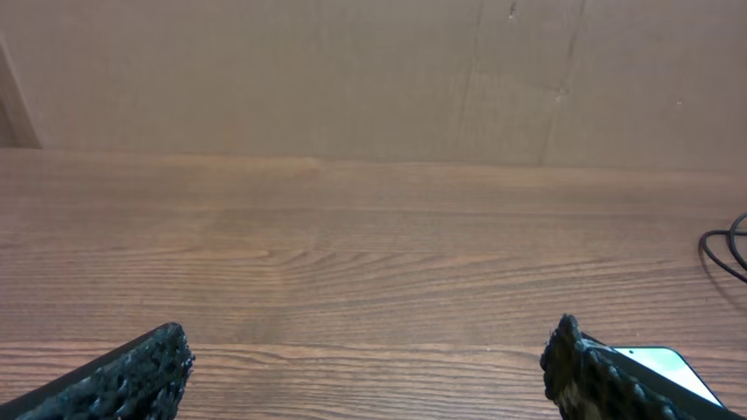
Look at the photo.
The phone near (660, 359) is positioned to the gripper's right.
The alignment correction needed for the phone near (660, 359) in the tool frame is 8.6 in right and 6.2 in down.
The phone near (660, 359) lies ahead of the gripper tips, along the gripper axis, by 5.4 in.
